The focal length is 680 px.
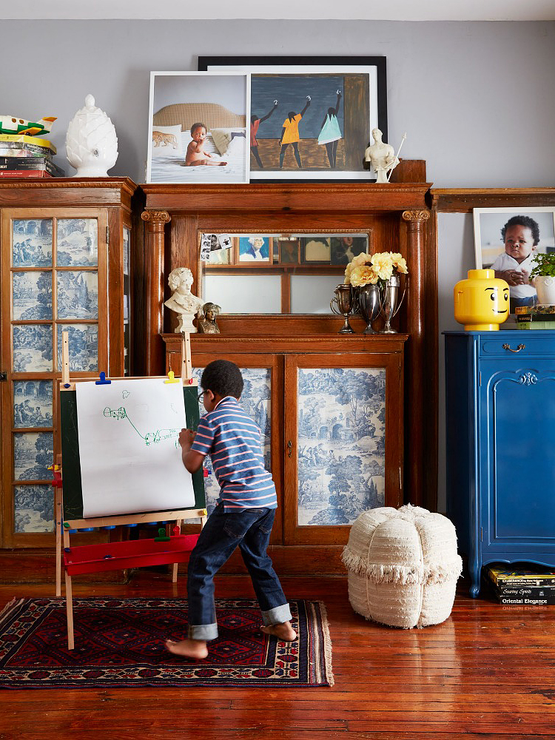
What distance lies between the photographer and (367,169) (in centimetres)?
379

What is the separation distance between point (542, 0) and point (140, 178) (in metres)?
2.37

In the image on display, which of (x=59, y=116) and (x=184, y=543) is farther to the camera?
(x=59, y=116)

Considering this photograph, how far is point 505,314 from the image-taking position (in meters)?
3.46

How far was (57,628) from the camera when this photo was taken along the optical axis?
2945 mm

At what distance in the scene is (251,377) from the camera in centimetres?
362

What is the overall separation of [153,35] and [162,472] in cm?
249

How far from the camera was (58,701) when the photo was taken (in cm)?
237

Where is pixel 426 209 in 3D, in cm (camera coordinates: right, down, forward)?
(81, -87, 368)

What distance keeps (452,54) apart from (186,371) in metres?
2.39

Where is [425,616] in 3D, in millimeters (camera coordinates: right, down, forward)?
(644, 1068, 2947)

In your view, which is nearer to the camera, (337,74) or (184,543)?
(184,543)

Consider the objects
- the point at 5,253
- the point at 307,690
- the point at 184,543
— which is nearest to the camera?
the point at 307,690

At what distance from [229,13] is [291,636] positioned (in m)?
3.24

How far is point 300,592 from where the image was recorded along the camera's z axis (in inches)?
133

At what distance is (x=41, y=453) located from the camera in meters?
3.55

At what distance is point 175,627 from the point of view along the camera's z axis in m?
2.91

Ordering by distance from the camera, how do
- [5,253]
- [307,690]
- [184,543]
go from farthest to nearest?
[5,253], [184,543], [307,690]

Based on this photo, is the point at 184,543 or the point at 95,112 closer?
the point at 184,543

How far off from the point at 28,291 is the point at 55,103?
113cm

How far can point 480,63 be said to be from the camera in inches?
152

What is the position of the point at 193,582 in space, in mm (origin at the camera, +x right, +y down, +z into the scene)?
(-324, 818, 2621)

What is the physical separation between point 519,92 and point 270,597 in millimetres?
3076
